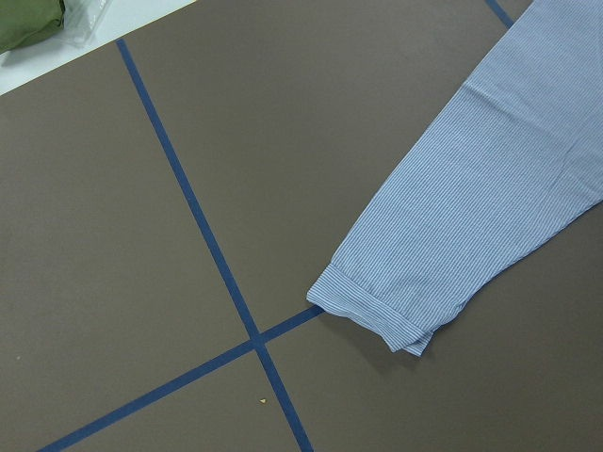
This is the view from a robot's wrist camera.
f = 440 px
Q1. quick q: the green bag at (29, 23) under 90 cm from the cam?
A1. Yes

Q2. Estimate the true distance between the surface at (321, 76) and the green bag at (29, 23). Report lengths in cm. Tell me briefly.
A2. I'd say 43.8 cm.

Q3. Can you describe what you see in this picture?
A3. A light blue, finely striped piece of clothing, with what looks like a sleeve and cuff, lies on a brown surface marked with crossing dark blue lines, and something green and some clear plastic sit on a white area in the top left corner.

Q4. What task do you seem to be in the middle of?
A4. It looks like a task of handling or folding a garment laid out flat, though no action is visible yet.

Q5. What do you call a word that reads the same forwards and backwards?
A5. A word that reads the same in both directions is called a palindrome.

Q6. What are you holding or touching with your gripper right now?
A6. Nothing that can be seen

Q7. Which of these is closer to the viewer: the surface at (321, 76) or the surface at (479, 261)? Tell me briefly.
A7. The surface at (479, 261) is closest.

